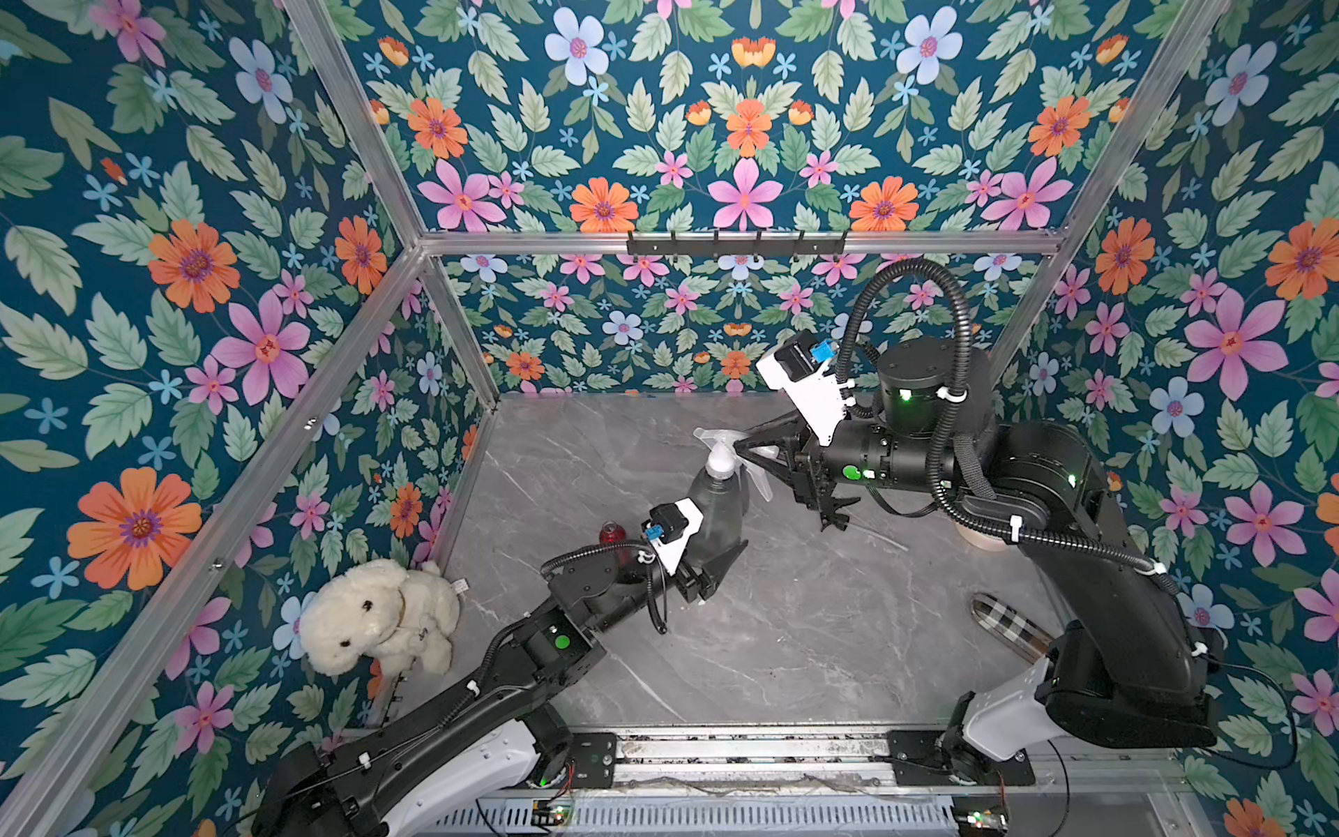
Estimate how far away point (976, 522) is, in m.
0.372
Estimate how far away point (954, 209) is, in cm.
91.9
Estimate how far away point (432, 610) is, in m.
0.848
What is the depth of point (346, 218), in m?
0.798
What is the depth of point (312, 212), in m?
0.728
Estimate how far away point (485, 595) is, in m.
0.920
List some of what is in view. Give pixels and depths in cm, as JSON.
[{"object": "cream plush teddy bear", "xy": [384, 615], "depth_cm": 73.5}, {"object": "metal base rail", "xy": [853, 781], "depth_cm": 73.8}, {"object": "small red object", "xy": [611, 534], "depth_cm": 87.1}, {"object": "striped oblong case", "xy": [1003, 623], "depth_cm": 85.0}, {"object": "black metal ceiling bracket", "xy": [673, 246], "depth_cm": 93.6}]
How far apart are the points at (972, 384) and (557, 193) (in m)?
0.814
